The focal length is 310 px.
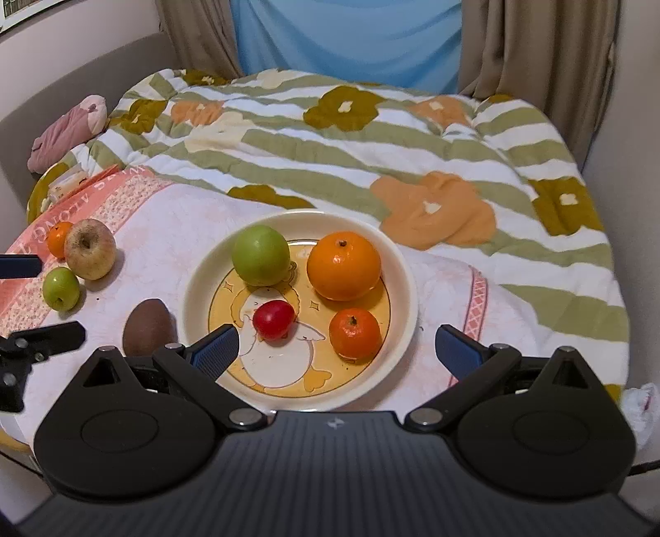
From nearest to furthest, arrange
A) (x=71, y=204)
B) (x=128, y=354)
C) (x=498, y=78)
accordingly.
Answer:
(x=128, y=354)
(x=71, y=204)
(x=498, y=78)

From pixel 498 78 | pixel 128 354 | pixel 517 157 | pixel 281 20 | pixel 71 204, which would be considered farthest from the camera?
pixel 281 20

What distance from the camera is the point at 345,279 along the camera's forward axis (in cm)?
24.0

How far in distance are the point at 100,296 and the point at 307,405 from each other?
0.936ft

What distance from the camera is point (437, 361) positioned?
232mm

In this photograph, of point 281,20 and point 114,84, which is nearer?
point 114,84

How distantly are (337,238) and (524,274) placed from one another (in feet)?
1.346

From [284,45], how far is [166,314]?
1538mm

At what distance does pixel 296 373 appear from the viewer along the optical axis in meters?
0.226

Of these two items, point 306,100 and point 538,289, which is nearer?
point 538,289

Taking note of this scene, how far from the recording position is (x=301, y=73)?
1.079 metres

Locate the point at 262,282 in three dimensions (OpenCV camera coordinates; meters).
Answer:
(-0.063, 0.022, 0.263)

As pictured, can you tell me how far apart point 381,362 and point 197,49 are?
1.774 m

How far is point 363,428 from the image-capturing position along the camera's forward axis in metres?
0.054

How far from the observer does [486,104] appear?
90.2cm

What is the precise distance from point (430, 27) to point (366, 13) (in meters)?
0.295

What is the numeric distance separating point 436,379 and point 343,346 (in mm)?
80

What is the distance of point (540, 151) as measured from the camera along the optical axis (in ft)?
2.329

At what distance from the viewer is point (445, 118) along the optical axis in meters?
0.881

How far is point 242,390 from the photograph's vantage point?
208 mm

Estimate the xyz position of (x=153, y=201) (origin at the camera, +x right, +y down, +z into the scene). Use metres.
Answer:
(-0.268, -0.081, 0.396)

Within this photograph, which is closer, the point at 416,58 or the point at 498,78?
the point at 498,78

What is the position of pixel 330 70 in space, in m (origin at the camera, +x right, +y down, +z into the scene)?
(-0.021, -0.913, 1.319)
